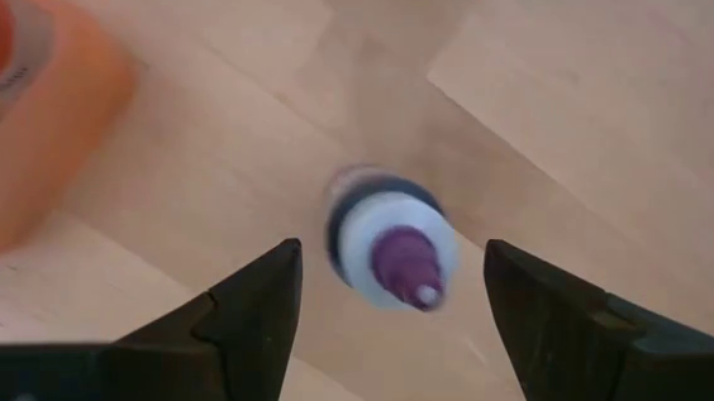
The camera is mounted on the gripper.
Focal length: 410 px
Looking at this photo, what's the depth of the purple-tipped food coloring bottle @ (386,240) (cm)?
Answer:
9.2 centimetres
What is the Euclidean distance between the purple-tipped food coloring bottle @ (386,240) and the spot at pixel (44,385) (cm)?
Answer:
6.6 centimetres
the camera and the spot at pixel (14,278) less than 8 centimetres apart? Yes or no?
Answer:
no
